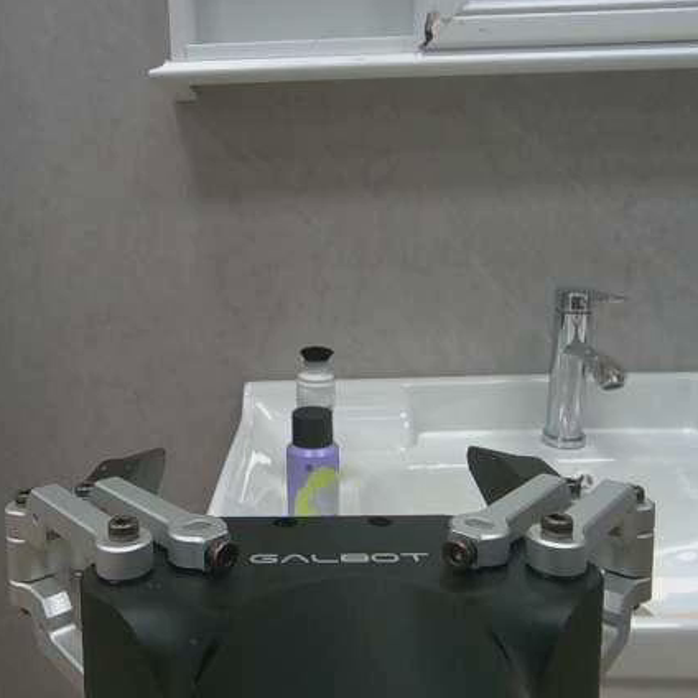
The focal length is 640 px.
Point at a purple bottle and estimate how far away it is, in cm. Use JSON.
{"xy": [311, 458], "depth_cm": 49.8}
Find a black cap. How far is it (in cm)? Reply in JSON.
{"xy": [311, 422], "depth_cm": 50.2}
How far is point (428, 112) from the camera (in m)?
0.772
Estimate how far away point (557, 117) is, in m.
0.769
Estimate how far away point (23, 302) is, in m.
0.818
